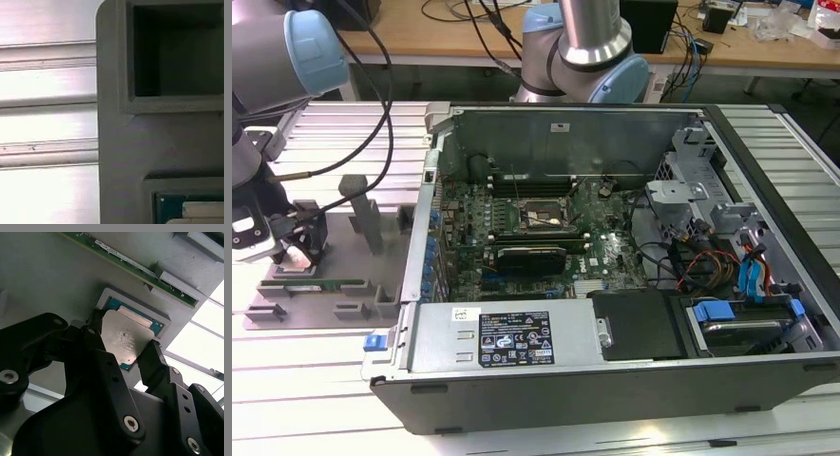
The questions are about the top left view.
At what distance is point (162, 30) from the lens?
163 millimetres

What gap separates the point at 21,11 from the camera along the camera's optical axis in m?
0.182

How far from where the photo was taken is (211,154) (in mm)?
161

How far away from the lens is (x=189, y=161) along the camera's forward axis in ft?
0.535

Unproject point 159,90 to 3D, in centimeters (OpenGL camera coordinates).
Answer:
(1.8, 0.8, -16.3)

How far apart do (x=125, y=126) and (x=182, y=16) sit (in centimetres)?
4.9

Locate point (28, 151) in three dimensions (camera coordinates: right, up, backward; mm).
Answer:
(-33, -16, -182)

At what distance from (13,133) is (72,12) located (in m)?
0.055

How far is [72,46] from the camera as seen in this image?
0.178 m

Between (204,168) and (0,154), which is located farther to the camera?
(0,154)

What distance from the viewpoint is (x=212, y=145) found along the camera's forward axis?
0.530 ft

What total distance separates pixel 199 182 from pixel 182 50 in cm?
5.1

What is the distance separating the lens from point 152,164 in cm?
16.5

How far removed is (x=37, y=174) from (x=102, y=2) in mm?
74

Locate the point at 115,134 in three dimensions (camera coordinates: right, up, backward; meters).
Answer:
(0.002, -0.009, -0.169)

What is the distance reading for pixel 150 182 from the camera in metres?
0.155

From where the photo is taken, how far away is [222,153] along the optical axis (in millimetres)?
161

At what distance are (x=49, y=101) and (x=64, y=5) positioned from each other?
3.9 centimetres

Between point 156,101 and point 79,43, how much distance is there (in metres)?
0.060
